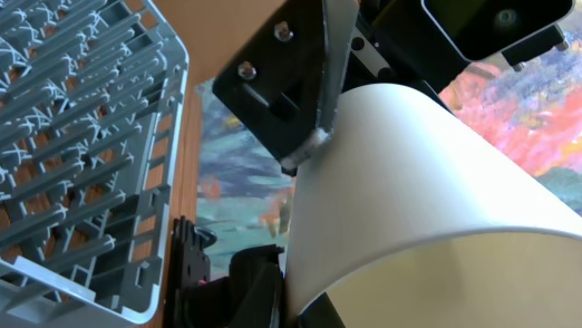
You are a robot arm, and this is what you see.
Looking at this photo, is point <434, 326> or point <49, 129> farther from where the picture was taken?
A) point <434, 326>
B) point <49, 129>
B) point <49, 129>
From where this photo was taken, how far away is point <399, 29>?
A) 17.2 centimetres
B) 78.1 centimetres
C) 36.7 centimetres
A) 17.2 centimetres
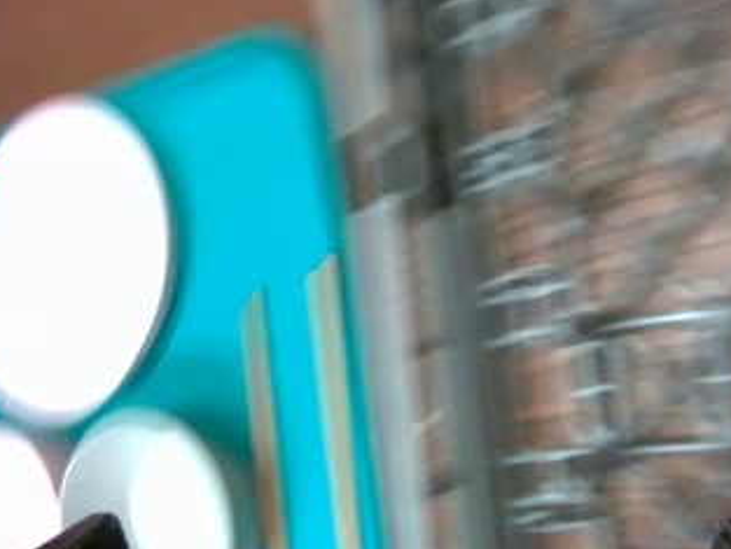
Looking at this photo, is point <531, 426> or point <73, 484> farther from where the picture was taken?
A) point <531, 426>
B) point <73, 484>
B) point <73, 484>
From where this photo was taken, how far away is point <173, 141>?
A) 45.4 centimetres
B) 26.1 centimetres
A) 45.4 centimetres
